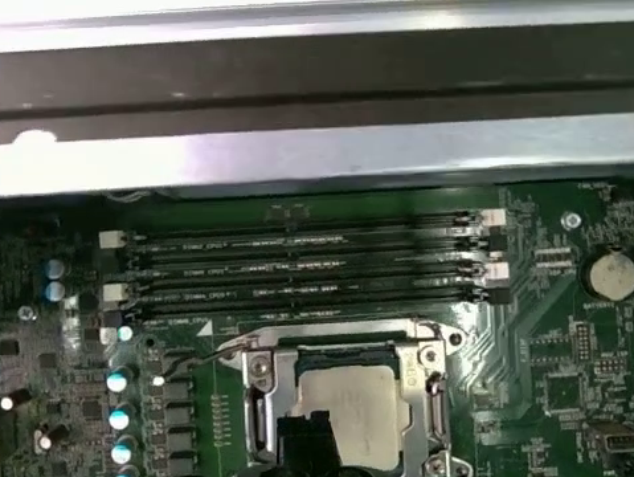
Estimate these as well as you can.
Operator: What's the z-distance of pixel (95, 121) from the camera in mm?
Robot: 65
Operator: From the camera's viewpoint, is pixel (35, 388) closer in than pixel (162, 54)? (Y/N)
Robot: N
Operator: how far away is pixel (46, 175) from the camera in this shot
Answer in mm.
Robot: 65
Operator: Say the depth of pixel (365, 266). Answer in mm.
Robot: 218
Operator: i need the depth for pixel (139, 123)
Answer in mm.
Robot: 66
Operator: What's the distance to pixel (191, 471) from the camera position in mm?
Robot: 208
